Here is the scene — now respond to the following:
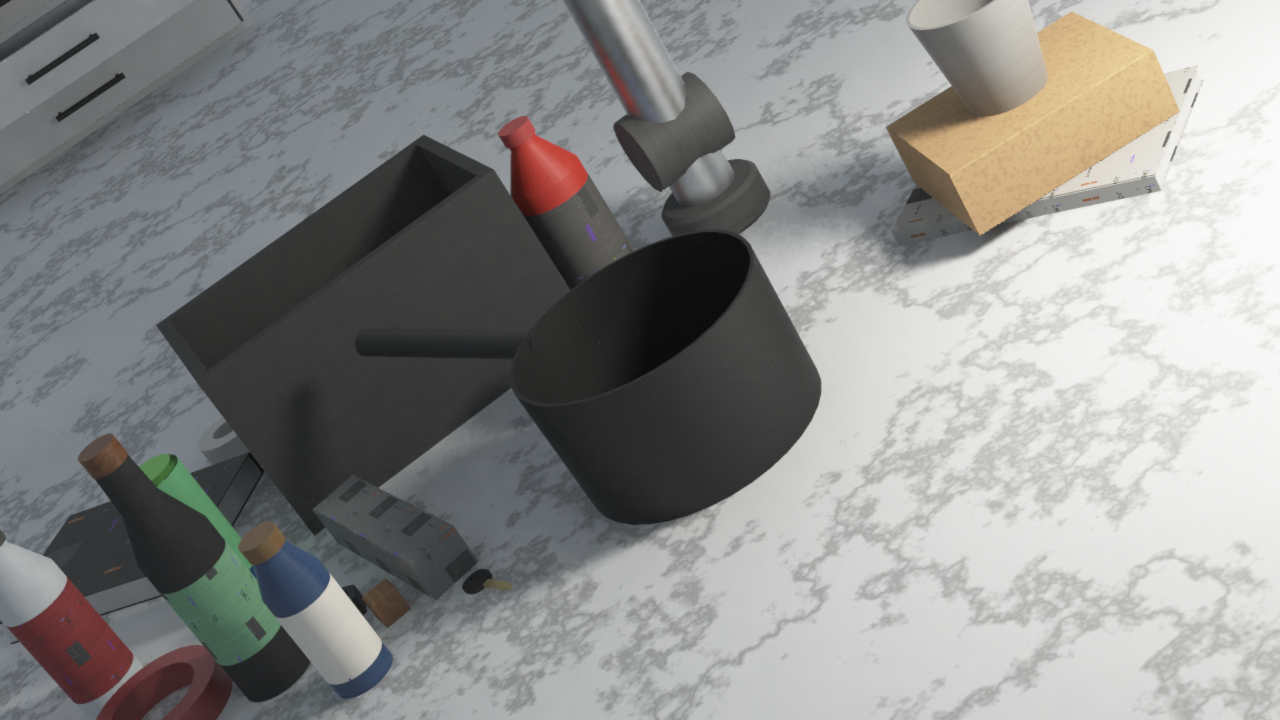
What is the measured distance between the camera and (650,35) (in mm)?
1573

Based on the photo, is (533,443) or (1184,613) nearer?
(1184,613)

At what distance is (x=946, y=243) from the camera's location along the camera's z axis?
1.437m

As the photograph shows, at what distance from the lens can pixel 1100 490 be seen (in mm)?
1104

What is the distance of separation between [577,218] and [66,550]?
23.29 inches

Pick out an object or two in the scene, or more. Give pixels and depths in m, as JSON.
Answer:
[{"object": "box", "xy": [396, 536], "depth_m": 1.418}]

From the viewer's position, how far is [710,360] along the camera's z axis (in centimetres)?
126.2

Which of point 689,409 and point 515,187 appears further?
point 515,187

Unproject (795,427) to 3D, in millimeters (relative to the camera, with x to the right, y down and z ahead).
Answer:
(109, 47, 1315)

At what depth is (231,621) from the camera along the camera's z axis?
1.365 meters

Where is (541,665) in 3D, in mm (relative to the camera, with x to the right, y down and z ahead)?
(-66, 205, 1252)

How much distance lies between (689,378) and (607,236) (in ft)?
1.309

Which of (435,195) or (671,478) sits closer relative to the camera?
(671,478)

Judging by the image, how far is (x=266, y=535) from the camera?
1.292 meters

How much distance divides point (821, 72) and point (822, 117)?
0.106m

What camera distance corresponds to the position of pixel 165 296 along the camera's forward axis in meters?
2.334

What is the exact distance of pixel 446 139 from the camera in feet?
7.452

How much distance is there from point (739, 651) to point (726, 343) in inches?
8.73
